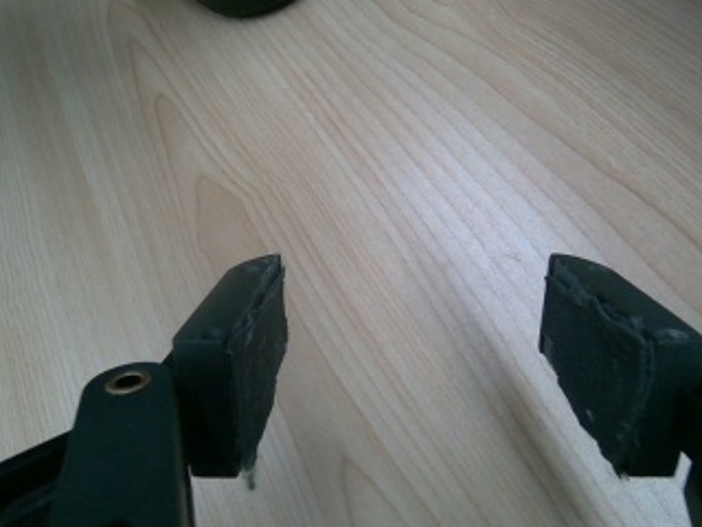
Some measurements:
Which is farther away in this picture, the surface at (400, 446) or the surface at (444, 55)? Tell me briefly.
The surface at (444, 55) is more distant.
distance the surface at (374, 36) and the surface at (38, 464)
Tell me briefly.
Somewhere around 20.0 cm.
Could you estimate how far the surface at (433, 319) is from the camera? Tell me briefly.
Estimated at 15.4 cm.
